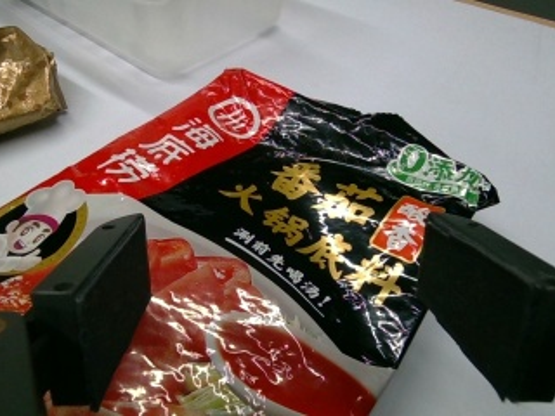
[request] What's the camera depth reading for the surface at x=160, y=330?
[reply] 102 mm
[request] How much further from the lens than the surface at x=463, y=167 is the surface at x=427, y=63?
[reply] 130 mm
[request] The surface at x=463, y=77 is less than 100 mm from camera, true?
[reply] nope
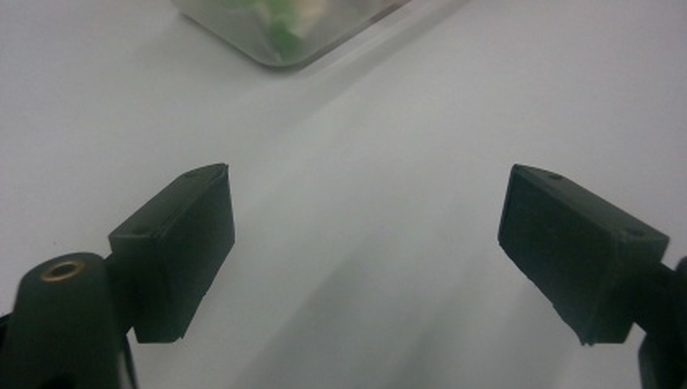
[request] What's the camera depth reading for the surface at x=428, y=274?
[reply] 130 mm
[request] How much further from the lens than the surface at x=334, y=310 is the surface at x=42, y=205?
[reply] 34 mm
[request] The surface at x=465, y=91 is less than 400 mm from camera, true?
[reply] yep
